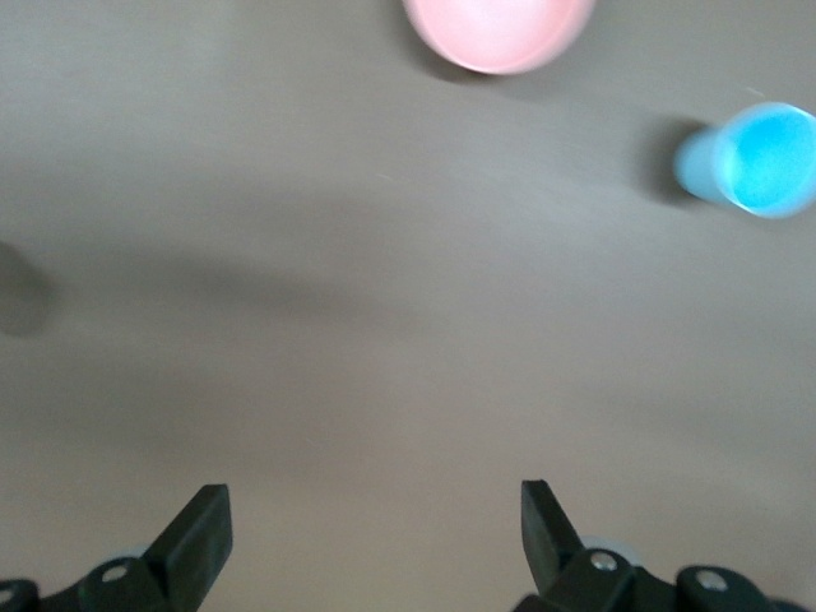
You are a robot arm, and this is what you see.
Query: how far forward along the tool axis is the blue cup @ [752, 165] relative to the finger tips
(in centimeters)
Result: Roughly 26.6 cm ahead of the tips.
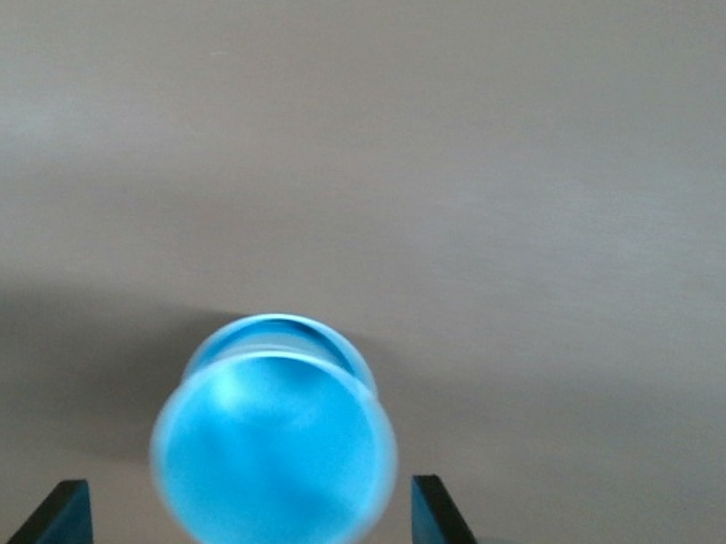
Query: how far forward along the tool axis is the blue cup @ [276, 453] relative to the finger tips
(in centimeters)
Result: Roughly 11.0 cm ahead of the tips.
